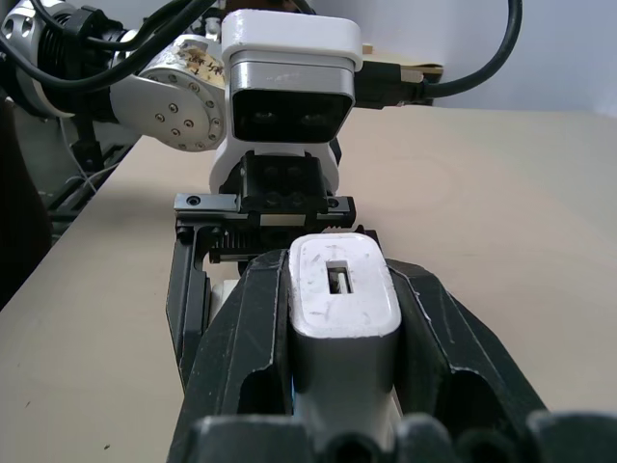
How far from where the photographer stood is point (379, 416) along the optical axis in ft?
0.263

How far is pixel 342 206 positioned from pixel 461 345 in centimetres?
10.4

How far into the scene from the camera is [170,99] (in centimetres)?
22.1

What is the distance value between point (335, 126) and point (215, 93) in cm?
9.6

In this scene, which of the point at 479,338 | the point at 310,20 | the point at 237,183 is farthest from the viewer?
the point at 237,183

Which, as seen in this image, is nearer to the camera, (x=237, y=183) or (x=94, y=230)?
(x=237, y=183)

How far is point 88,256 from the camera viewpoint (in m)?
0.251

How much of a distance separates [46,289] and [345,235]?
0.679 ft

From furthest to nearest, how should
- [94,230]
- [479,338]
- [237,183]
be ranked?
[94,230] > [237,183] > [479,338]

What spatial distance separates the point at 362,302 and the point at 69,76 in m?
0.229

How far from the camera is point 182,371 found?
10.8 centimetres

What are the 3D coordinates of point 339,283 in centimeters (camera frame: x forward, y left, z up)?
(8.1, -0.8, -1.1)

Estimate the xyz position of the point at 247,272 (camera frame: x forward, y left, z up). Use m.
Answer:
(0.079, 0.012, -0.009)

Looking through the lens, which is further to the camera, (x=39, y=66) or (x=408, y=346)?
(x=39, y=66)

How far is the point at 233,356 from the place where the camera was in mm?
59

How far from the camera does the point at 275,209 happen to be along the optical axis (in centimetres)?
15.2

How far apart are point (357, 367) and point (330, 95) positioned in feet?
0.288

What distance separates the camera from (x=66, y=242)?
0.872 feet

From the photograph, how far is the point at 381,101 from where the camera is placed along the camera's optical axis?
150 millimetres

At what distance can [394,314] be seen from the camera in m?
0.072

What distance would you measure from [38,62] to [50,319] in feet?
0.468

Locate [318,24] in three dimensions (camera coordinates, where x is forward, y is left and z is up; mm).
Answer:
(120, -5, 65)

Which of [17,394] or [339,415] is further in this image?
[17,394]
